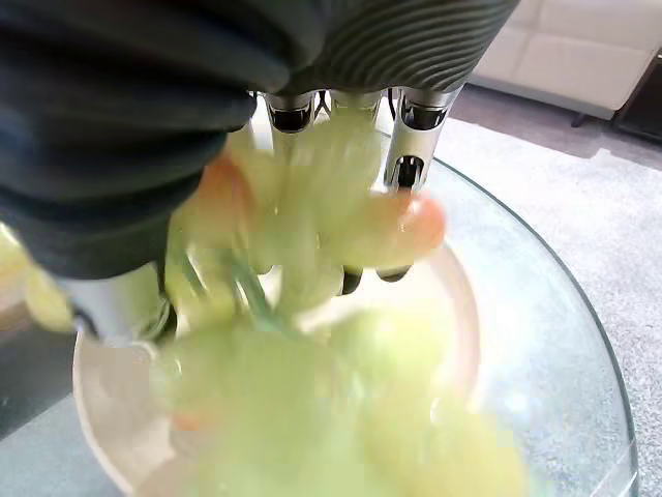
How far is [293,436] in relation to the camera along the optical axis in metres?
0.120

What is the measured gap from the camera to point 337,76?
0.083 metres

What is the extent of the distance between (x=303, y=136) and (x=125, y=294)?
73 mm

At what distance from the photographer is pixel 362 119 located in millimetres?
109

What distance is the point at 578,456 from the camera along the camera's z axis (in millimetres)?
463

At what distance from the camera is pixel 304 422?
0.122 metres

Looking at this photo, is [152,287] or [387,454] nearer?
[152,287]

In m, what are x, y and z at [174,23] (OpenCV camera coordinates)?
(-0.018, -0.031, 0.042)

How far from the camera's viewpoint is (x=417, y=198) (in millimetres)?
123

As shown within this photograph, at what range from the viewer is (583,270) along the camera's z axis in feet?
2.186

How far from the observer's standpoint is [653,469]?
1.490ft

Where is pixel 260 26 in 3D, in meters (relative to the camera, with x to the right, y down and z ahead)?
(-0.008, -0.034, 0.046)

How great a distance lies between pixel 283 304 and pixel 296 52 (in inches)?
3.87

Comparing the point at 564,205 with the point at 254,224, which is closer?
the point at 254,224

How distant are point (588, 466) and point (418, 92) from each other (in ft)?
1.956

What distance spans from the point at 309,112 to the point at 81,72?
99 millimetres

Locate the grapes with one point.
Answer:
(340, 393)

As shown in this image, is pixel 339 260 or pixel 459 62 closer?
pixel 459 62
